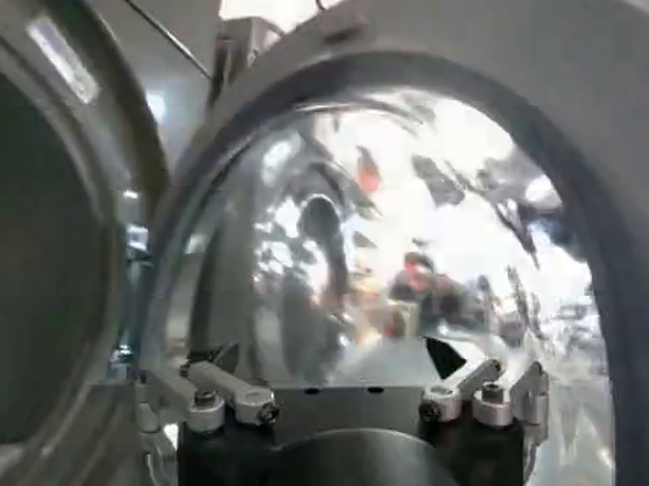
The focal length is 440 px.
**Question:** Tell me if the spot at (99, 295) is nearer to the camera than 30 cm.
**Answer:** no

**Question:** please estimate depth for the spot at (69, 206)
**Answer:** Depth: 41.8 cm.

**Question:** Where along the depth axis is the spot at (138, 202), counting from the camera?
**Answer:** Maybe 46.8 cm.

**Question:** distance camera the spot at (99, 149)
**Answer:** Approximately 42.1 cm.

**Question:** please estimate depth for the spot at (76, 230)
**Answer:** It's roughly 42.8 cm from the lens.

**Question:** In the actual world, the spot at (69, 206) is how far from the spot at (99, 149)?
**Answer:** Roughly 6.2 cm.

